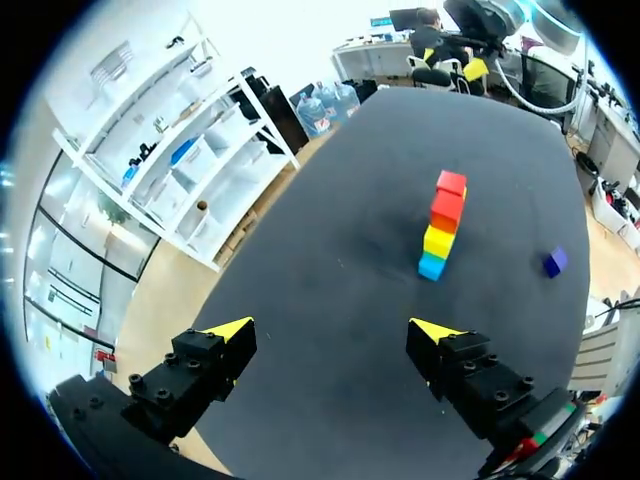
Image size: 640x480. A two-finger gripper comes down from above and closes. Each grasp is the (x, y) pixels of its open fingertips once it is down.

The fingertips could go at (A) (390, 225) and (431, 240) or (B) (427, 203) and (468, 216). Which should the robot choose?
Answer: B

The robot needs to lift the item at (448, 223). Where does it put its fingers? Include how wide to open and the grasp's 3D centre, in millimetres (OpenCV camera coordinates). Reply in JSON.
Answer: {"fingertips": [[424, 211], [467, 225]], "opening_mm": 54, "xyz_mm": [131, -30, 211]}

